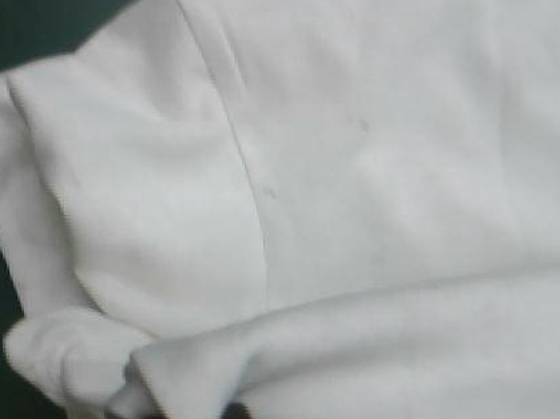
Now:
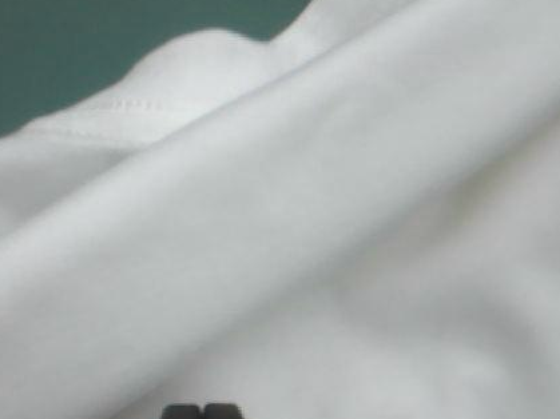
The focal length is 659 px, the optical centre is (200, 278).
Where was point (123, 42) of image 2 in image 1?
out of view
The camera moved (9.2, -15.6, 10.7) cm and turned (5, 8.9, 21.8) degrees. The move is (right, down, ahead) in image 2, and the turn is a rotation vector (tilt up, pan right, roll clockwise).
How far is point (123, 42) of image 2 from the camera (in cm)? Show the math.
Match in image 1: out of view, so can't triangulate
Depth by eye ~ 17.7 cm
